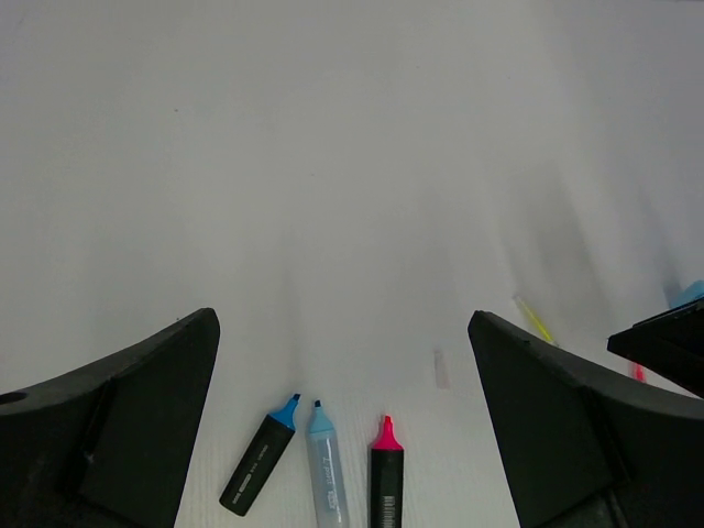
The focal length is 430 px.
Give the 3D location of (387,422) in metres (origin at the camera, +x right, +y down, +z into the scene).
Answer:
(0.029, 0.132, 0.364)

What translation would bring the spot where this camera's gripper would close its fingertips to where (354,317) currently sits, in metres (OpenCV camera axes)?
(0.003, 0.027, 0.252)

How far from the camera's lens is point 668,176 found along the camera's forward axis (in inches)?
20.24

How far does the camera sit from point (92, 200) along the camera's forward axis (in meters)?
0.405

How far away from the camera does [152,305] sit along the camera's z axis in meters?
0.379

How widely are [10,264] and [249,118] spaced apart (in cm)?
26.3

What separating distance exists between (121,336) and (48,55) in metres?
0.328

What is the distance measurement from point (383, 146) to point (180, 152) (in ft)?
0.699

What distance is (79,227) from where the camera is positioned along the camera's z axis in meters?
0.395

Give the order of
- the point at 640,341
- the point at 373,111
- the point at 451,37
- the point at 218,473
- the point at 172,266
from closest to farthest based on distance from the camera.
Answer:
the point at 640,341 → the point at 218,473 → the point at 172,266 → the point at 373,111 → the point at 451,37

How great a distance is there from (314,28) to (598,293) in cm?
44.8

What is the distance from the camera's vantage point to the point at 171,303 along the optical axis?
382 mm

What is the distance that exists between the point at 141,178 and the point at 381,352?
0.946ft

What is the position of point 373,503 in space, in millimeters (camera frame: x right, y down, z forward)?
(16, 188, 341)

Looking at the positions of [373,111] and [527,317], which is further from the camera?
[373,111]

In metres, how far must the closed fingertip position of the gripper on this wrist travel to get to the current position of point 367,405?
0.248

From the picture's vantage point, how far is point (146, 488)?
97mm

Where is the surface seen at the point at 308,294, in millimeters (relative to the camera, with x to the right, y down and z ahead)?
(-42, 24, 402)

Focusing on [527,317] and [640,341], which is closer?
[640,341]

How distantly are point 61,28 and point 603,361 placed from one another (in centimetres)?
67.7

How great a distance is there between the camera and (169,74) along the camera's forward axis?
1.538 ft

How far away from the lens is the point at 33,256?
1.244ft

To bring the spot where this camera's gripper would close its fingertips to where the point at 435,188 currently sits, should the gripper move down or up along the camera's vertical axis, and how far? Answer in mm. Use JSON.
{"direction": "up", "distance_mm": 105}

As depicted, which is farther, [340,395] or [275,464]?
[340,395]

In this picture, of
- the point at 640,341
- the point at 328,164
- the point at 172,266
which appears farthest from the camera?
the point at 328,164

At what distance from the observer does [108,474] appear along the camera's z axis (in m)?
0.081

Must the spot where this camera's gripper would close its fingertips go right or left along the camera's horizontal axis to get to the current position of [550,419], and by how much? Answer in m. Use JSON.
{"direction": "right", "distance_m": 0.046}
